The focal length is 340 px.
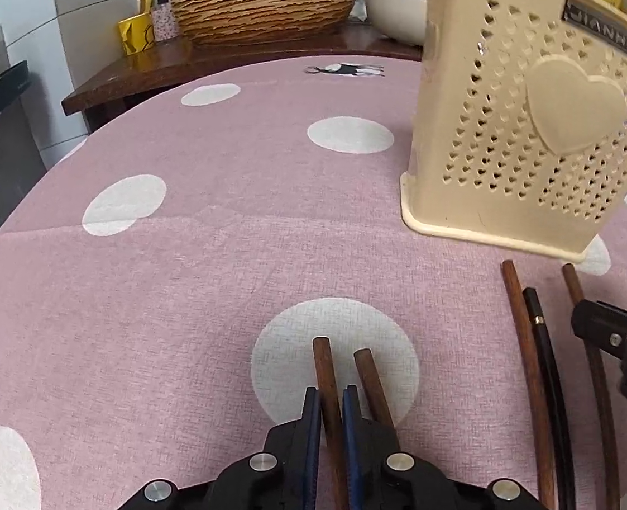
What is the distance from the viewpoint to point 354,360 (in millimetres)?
138

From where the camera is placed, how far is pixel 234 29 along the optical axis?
505 mm

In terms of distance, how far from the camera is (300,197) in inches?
8.35

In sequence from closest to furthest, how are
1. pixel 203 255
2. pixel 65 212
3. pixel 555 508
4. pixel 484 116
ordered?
pixel 555 508 → pixel 484 116 → pixel 203 255 → pixel 65 212

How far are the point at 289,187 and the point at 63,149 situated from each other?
73.8cm

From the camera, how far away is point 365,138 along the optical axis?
268 millimetres

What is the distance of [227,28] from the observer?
50.4cm

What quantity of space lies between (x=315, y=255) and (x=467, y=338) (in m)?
0.09

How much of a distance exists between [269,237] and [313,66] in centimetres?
33.9

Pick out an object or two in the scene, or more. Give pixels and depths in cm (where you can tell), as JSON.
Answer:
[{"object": "brown chopstick", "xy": [326, 373], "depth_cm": 12.8}, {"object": "round table", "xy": [166, 279], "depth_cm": 17.0}, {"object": "cream perforated utensil holder", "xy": [535, 138], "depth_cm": 13.2}, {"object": "woven basin", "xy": [267, 5]}]

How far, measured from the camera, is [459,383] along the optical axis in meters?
0.13

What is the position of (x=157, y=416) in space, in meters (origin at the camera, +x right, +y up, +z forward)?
(-0.066, -0.064, 0.120)

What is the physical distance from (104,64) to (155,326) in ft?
2.68

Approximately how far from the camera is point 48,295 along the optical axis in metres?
0.17

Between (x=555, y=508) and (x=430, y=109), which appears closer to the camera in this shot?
(x=555, y=508)

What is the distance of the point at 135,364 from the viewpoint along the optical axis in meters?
0.14

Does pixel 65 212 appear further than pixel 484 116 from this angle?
Yes

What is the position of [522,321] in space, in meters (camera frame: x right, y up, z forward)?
(0.103, -0.030, 0.145)
